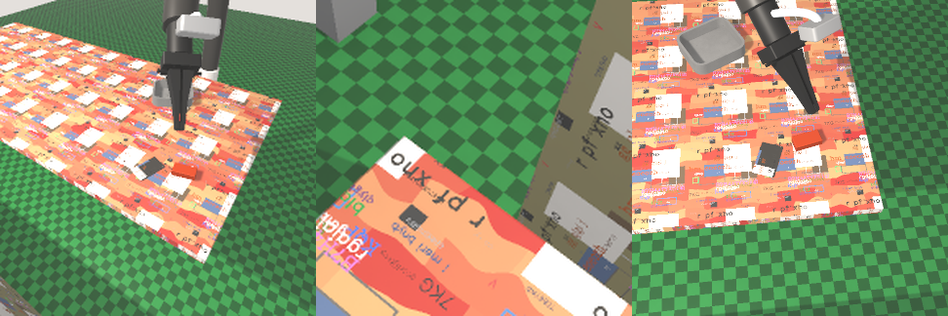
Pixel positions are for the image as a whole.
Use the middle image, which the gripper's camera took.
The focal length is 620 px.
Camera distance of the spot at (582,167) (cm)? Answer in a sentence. The camera is separated from the spot at (582,167) by 93.3 centimetres.
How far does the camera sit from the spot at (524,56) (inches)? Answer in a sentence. Looking through the camera, the spot at (524,56) is about 58.8 inches away.
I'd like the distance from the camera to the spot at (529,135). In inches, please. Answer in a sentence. The spot at (529,135) is at a depth of 54.6 inches.
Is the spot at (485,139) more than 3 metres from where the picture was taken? no
